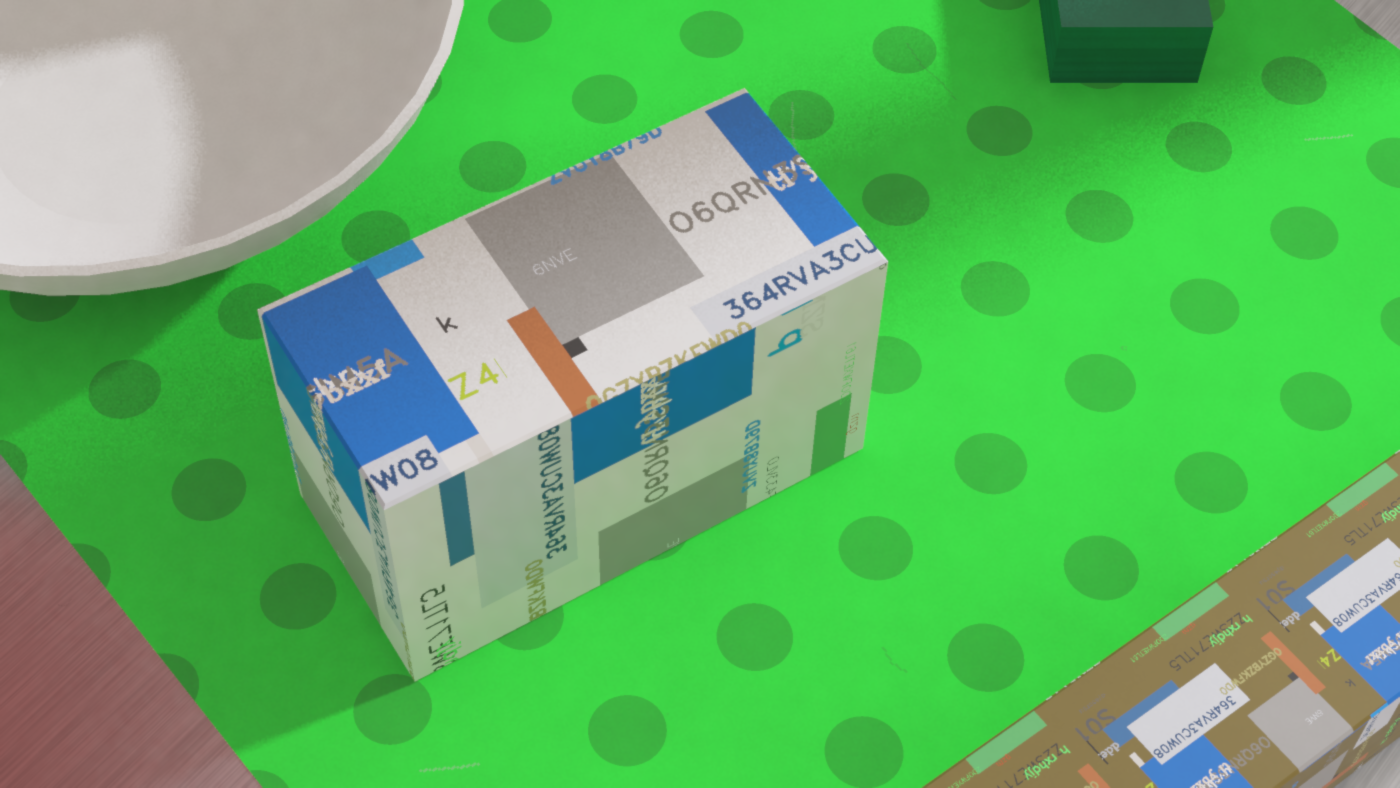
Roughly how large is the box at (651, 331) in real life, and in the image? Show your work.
Real size ≈ 14.7 cm
Edge pixels: (310, 509), (856, 225)
Size in pixels = √((856 - 310)² + (509 - 225)²) = 615 px
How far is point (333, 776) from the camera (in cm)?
53.6
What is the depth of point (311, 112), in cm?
64.1
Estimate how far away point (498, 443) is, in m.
0.495
